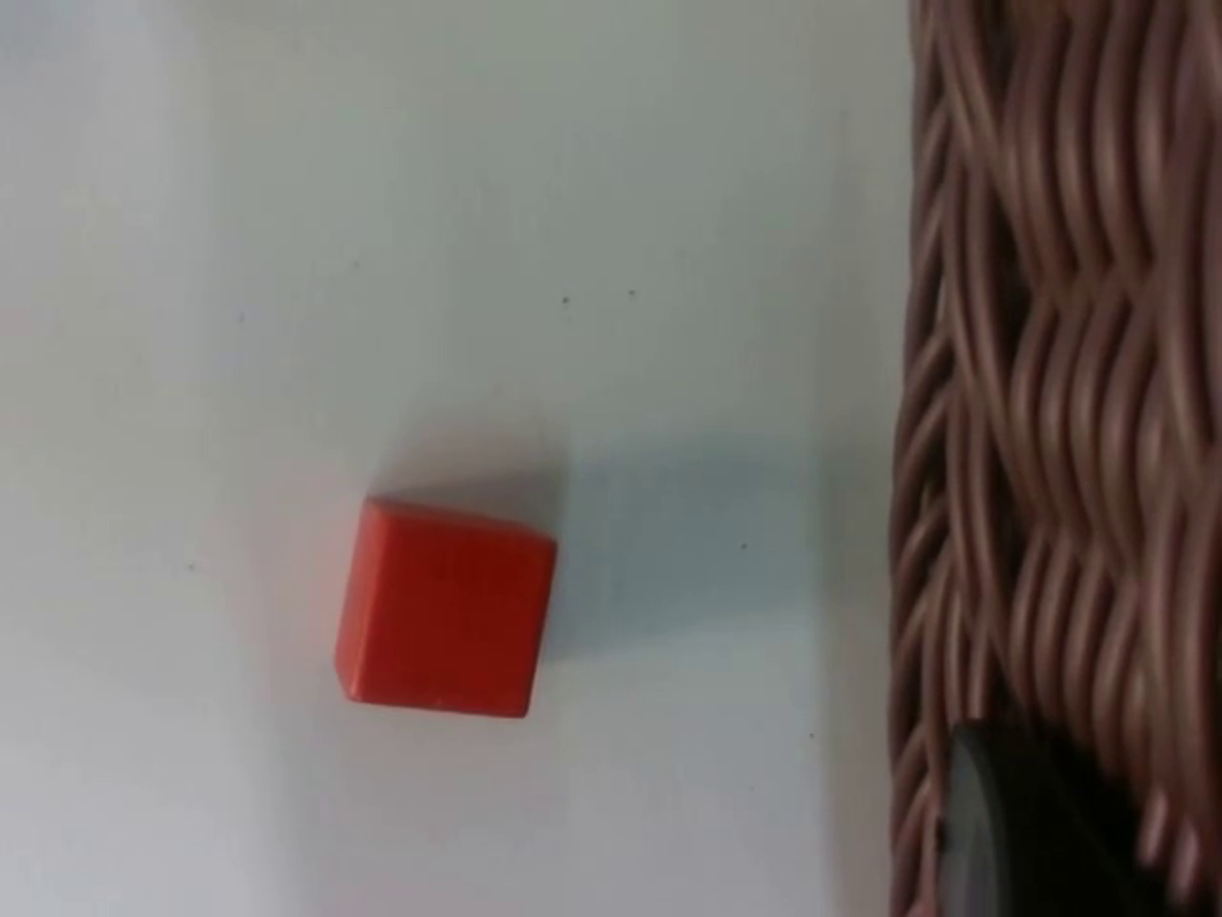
<question>Set the gripper width for the small red cube: how wide is it? (in m)</question>
<answer>roughly 0.032 m</answer>
<question>how far apart the wicker weave at pixel (1070, 383) and the small red cube at pixel (447, 608)
(in m)</question>
<answer>roughly 0.100 m</answer>
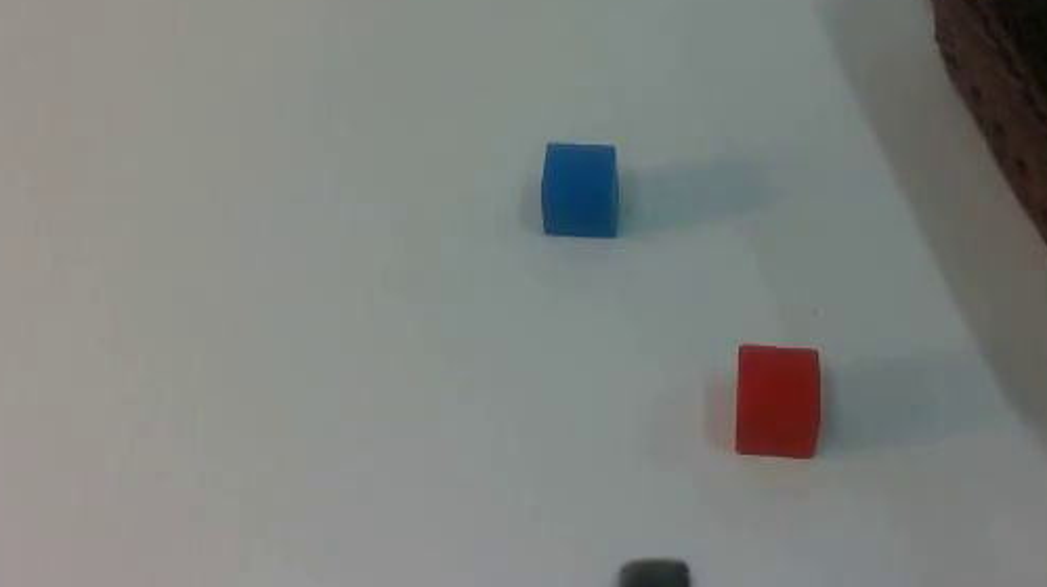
<question>Set the gripper width for the red block: how wide is it? (in m)</question>
<answer>roughly 0.030 m</answer>
